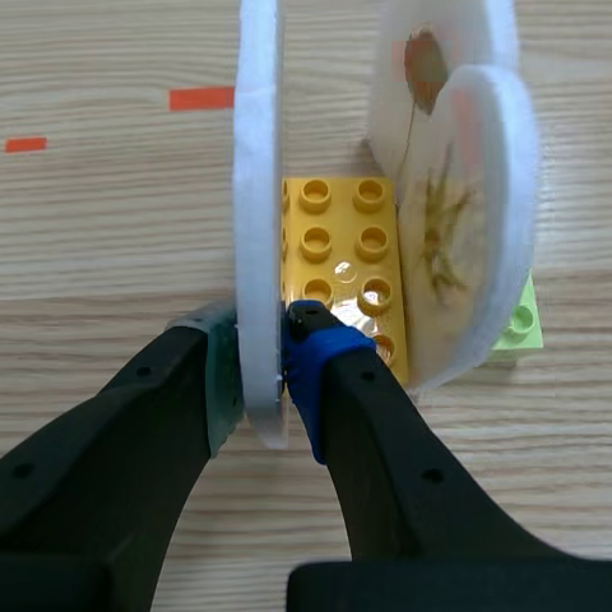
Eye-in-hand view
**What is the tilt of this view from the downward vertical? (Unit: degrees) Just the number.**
17

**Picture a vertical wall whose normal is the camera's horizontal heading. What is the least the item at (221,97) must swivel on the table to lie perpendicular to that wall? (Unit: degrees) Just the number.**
84

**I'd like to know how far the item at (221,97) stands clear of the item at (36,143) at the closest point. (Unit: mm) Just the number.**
47

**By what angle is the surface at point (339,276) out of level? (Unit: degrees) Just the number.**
3

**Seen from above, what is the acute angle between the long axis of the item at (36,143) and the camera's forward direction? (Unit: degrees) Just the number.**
88

